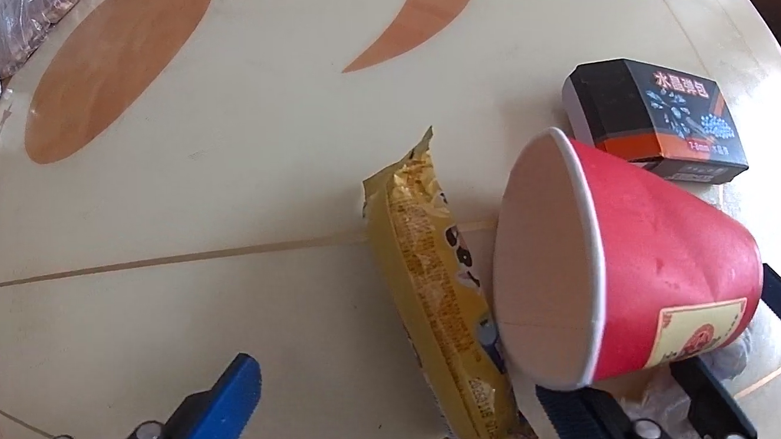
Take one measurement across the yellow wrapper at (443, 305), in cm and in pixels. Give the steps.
Physical span ~ 2.6 cm
Endpoints: (402, 320), (483, 292)
Span in pixels = sqrt((483 - 402)**2 + (320 - 292)**2) = 86 px
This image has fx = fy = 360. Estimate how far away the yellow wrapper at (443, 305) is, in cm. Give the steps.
Distance from the camera = focal length * physical span / span in pixels = 360 * 2.6 / 86 = 10.9 cm
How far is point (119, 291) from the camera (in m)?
0.136
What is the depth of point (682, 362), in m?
0.106
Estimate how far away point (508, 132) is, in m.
0.143
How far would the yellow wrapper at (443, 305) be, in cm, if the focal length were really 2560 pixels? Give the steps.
Distance from the camera = focal length * physical span / span in pixels = 2560 * 2.6 / 86 = 77.4 cm
